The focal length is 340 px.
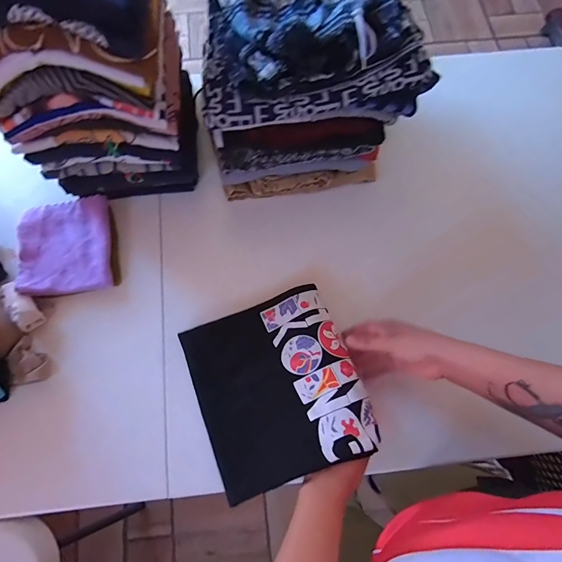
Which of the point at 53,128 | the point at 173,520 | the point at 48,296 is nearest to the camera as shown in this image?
the point at 53,128

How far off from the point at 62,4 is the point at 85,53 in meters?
0.04

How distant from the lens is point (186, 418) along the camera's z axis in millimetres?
501

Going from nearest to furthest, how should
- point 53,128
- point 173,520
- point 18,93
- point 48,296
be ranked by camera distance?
point 18,93
point 53,128
point 48,296
point 173,520

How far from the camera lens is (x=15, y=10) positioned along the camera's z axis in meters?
0.30

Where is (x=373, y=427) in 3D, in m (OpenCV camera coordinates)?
(0.113, 0.184, 0.434)

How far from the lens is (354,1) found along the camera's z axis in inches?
16.12

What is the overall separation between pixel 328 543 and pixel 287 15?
2.015ft

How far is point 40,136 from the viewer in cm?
43.4

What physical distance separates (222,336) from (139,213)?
0.897ft

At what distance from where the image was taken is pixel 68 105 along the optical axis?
1.272 feet

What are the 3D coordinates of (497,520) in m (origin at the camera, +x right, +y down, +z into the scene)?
(0.173, 0.194, 0.286)

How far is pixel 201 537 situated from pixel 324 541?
3.008 feet

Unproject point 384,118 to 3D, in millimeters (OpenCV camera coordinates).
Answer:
(148, -234, 516)

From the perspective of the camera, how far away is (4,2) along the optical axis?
297mm

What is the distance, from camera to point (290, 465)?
1.400 feet

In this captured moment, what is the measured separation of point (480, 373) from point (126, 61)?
1.671 feet

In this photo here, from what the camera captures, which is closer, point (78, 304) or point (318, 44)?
point (318, 44)

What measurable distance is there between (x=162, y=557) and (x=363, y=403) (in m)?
1.01

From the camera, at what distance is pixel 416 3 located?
6.282ft

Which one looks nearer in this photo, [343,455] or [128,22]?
[128,22]

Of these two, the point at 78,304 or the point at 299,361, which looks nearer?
the point at 299,361

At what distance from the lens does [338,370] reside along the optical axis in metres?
0.46
